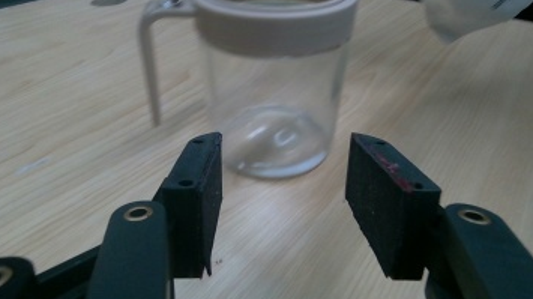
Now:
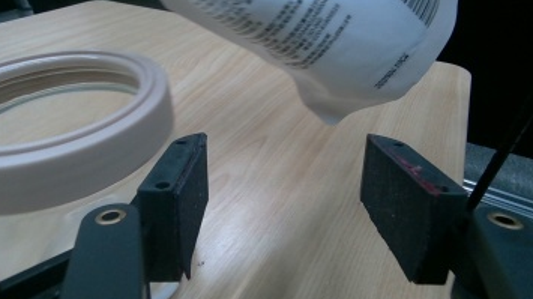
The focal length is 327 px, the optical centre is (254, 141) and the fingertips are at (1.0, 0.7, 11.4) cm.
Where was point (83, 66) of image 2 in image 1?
out of view
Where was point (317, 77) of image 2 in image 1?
out of view
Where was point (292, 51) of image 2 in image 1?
out of view
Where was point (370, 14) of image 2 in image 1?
out of view
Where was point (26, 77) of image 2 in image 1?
out of view
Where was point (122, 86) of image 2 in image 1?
[311, 1]
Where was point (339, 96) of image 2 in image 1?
[460, 16]
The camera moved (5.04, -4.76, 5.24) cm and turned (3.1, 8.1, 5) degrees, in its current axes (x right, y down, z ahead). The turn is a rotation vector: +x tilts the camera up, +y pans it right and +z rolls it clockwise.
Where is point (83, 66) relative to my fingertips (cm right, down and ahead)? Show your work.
Match in image 1: out of view, so can't triangulate
Estimated depth ≈ 13.3 cm
Right of the camera = (x − centre x) × depth ÷ focal length = (83 − 254) × 13.3 ÷ 327 = -7.0 cm
Down from the camera = (y − centre y) × depth ÷ focal length = (66 − 141) × 13.3 ÷ 327 = -3.1 cm
Offset = (right, down, depth) − fingertips = (-7.0, -3.1, 13.3) − (1.0, 0.7, 11.4) = (-8.0, -3.8, 1.9) cm
Between the fingers? no
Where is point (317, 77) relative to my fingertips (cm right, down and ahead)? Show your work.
Match in image 1: out of view, so can't triangulate
Estimated depth ≈ 14.5 cm
Right of the camera = (x − centre x) × depth ÷ focal length = (317 − 254) × 14.5 ÷ 327 = 2.8 cm
Down from the camera = (y − centre y) × depth ÷ focal length = (77 − 141) × 14.5 ÷ 327 = -2.8 cm
Offset = (right, down, depth) − fingertips = (2.8, -2.8, 14.5) − (1.0, 0.7, 11.4) = (1.8, -3.5, 3.1) cm
Between the fingers? no
